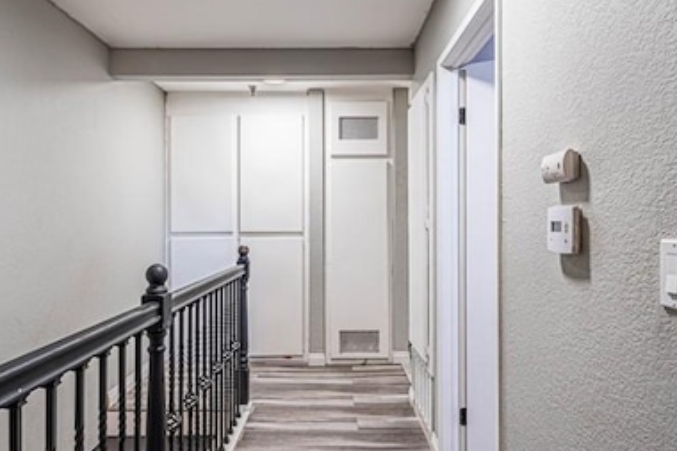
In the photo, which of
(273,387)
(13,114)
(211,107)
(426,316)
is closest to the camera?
(13,114)

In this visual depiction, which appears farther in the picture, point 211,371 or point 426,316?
point 426,316

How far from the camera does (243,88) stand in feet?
16.1

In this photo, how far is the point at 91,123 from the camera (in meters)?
3.41

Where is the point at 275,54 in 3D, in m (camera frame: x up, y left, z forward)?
(1.07, 0.40, 3.66)

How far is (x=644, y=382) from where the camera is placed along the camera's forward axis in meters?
1.03

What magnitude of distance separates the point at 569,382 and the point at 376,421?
7.69ft

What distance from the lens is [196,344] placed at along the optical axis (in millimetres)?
2465

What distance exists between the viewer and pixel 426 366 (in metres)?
3.31

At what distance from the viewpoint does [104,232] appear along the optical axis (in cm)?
366

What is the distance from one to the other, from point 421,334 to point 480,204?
92cm

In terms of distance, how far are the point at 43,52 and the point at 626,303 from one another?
2.78m

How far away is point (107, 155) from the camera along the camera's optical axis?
3.70m

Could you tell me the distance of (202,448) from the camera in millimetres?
2820

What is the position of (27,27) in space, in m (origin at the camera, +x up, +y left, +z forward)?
(0.92, 1.45, 2.64)

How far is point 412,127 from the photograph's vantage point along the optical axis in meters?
3.75

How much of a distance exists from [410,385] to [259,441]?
54.6 inches

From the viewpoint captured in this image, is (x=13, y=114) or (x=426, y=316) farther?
(x=426, y=316)

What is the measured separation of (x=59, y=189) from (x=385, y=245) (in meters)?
2.80

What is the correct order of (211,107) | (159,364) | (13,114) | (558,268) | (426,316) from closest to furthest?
(558,268)
(159,364)
(13,114)
(426,316)
(211,107)

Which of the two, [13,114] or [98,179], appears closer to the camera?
[13,114]

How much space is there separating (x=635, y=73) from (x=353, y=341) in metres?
4.20

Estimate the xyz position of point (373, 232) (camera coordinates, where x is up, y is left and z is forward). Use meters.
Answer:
(-0.06, -0.28, 5.06)
